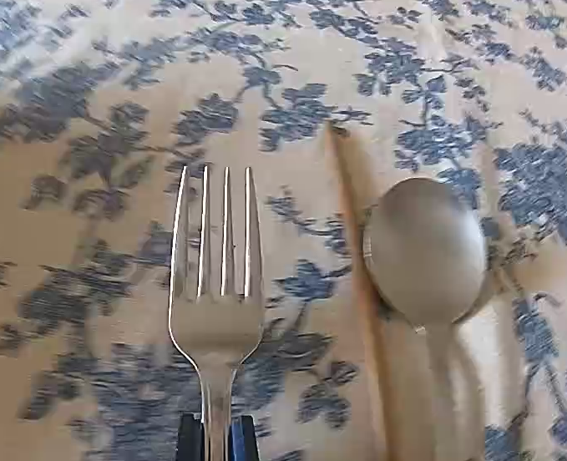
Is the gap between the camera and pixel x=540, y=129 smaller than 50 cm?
Yes
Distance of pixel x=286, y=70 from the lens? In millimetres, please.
247 mm
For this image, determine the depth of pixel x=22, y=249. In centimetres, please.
16.4 cm
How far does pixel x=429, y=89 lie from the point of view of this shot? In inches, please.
9.9 in
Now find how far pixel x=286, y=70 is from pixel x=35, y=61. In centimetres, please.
13.3 cm
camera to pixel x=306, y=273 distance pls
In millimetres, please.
168 mm
